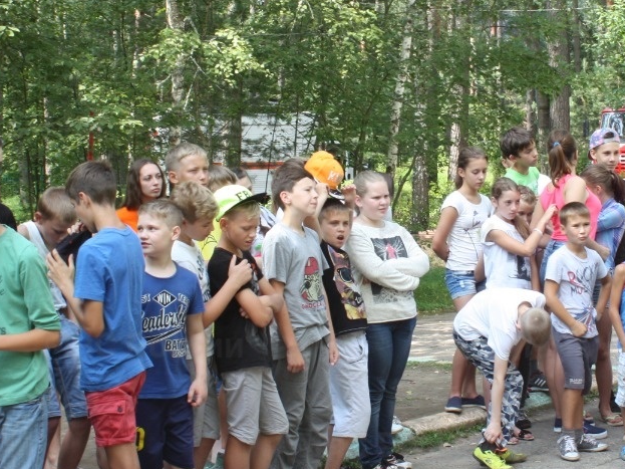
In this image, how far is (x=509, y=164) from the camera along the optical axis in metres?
8.90

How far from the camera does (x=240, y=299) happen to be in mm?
5830

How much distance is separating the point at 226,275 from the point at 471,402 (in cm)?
337

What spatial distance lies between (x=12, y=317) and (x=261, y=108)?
1088 centimetres

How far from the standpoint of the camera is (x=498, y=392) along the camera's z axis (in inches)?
274

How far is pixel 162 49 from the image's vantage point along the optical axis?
1339 centimetres

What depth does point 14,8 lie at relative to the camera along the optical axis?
11.2 metres

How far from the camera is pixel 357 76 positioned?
15.6 meters

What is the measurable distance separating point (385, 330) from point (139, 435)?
6.76 ft

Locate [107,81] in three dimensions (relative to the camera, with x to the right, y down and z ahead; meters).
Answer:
(-2.28, -1.72, 13.10)

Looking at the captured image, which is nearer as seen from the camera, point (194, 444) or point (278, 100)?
point (194, 444)

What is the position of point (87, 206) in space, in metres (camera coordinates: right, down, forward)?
(-1.02, -0.13, 5.40)

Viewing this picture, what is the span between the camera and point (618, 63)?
62.4 feet

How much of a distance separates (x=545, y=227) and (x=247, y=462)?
3.07 m

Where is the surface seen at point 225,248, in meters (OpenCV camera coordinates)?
(-0.44, 0.07, 5.97)

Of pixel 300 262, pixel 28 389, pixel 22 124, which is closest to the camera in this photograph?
pixel 28 389

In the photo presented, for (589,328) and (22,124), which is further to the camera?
(22,124)

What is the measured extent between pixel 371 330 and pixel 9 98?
6597mm

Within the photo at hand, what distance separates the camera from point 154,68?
549 inches

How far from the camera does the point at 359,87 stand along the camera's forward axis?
51.6 ft

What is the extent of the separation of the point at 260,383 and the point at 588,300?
2.58 meters

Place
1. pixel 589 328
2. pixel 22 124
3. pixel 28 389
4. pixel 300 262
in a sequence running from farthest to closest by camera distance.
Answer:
pixel 22 124 > pixel 589 328 > pixel 300 262 > pixel 28 389

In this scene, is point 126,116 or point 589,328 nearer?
point 589,328
